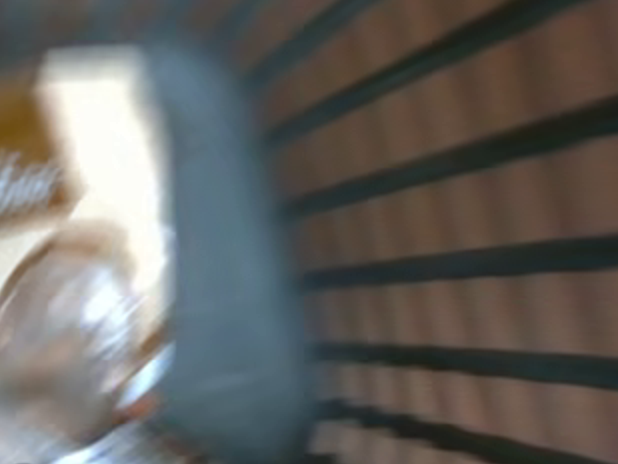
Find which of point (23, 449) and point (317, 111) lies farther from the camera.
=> point (317, 111)
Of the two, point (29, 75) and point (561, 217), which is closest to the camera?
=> point (561, 217)
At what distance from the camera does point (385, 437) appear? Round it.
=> approx. 29 centimeters
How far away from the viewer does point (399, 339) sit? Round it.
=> approx. 28 centimeters
